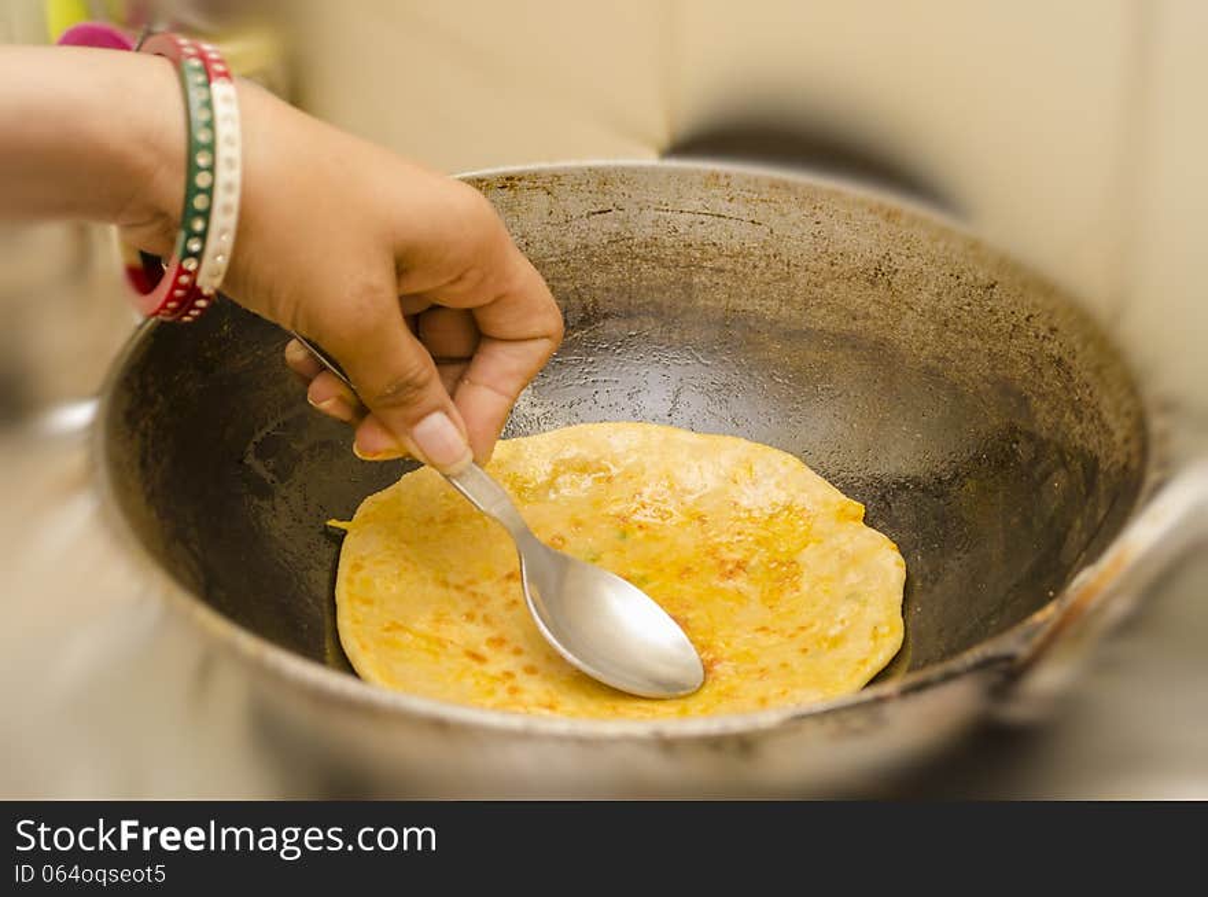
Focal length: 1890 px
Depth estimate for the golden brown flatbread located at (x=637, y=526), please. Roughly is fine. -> 23 in
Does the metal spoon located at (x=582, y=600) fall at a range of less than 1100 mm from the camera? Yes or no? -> Yes
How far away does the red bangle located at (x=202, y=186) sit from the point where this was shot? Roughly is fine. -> 18 in
